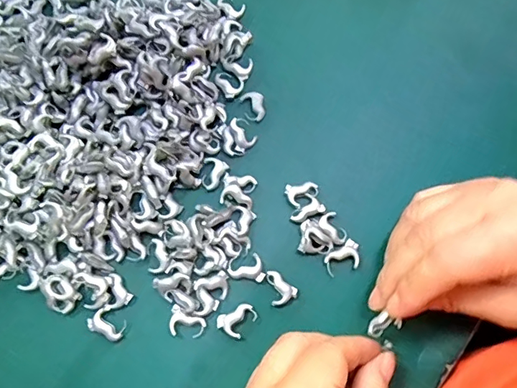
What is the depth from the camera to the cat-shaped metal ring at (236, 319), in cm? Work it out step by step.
Edge pixels: (250, 305), (226, 334)
True span across the view ≈ 2.2 cm
Apparent span = √((250 - 226)² + (334 - 305)²) = 38 px
Focal length ≈ 490 px
Distance = focal length × true span / apparent span = 490 × 2.2 / 38 = 28.4 cm
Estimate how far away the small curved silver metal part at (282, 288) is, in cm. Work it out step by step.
Edge pixels: (275, 271), (275, 307)
True span across the view ≈ 2.1 cm
Apparent span = 307 - 271 = 36 px
Distance = focal length × true span / apparent span = 490 × 2.1 / 36 = 28.6 cm
